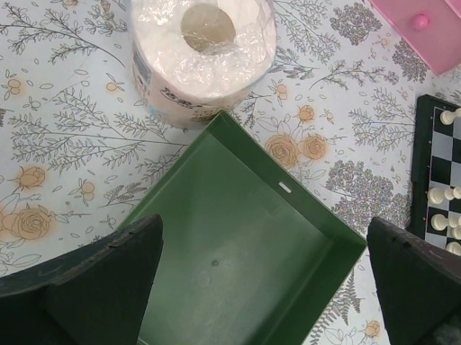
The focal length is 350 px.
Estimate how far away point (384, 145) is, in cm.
42.6
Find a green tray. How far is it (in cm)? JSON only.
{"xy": [257, 256], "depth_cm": 35.3}
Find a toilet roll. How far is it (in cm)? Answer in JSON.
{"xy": [204, 36], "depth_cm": 25.4}
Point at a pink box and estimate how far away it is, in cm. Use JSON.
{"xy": [448, 6], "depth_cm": 38.9}
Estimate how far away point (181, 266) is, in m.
0.328
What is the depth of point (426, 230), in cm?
41.0
